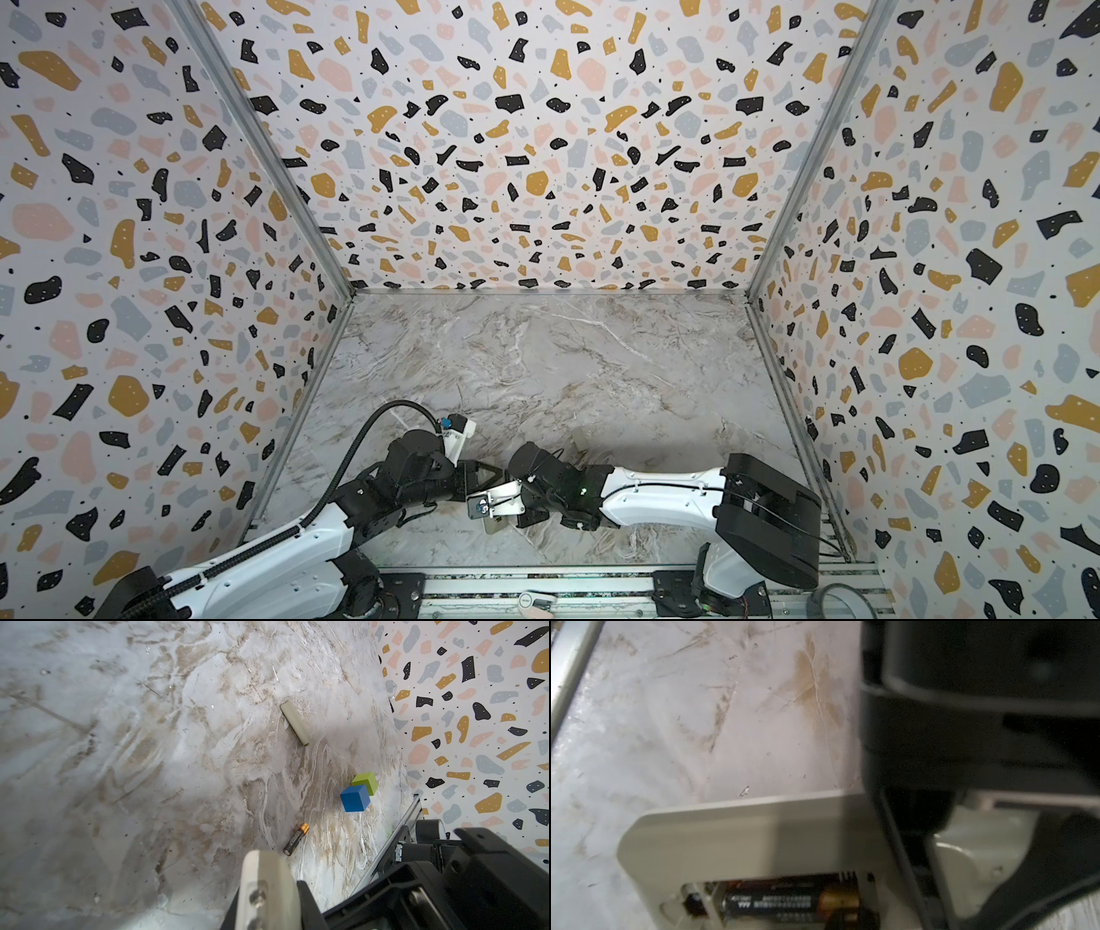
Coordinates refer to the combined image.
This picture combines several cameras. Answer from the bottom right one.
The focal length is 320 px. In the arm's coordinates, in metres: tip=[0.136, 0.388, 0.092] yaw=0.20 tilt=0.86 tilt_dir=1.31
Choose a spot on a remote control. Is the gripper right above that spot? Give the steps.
Remote control: at (749, 830)
Going straight down, the gripper lands at: (776, 893)
Offset right in the image ~ -0.030 m
Offset up in the image ~ 0.027 m
Image right, in the arm's axes = (cos(yaw), sin(yaw)) = (cos(0.20), sin(0.20)) = (0.980, 0.199)
Image up, in the arm's axes = (-sin(yaw), cos(yaw)) = (-0.199, 0.980)
Move = offset right * image right + offset up * image up = -0.030 * (0.980, 0.199) + 0.027 * (-0.199, 0.980) = (-0.035, 0.020) m
New position = tip + move = (0.136, 0.388) + (-0.035, 0.020) = (0.101, 0.408) m
Length of the move = sqrt((-0.035)**2 + 0.020**2) = 0.040 m
Lined up (within 0.02 m)? 0.040 >= 0.02, so no
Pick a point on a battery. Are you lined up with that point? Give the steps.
Battery: at (779, 903)
Going straight down, the gripper lands at: (776, 893)
Offset right in the image ~ -0.018 m
Offset up in the image ~ 0.007 m (as if seen from straight overhead; perspective puts the point's pixel below the landing spot)
Image right, in the arm's axes = (cos(yaw), sin(yaw)) = (cos(0.20), sin(0.20)) = (0.980, 0.199)
Image up, in the arm's axes = (-sin(yaw), cos(yaw)) = (-0.199, 0.980)
Move = offset right * image right + offset up * image up = -0.018 * (0.980, 0.199) + 0.007 * (-0.199, 0.980) = (-0.019, 0.003) m
New position = tip + move = (0.136, 0.388) + (-0.019, 0.003) = (0.117, 0.391) m
Length of the move = sqrt((-0.019)**2 + 0.003**2) = 0.019 m
Lined up (within 0.02 m)? 0.019 < 0.02, so yes
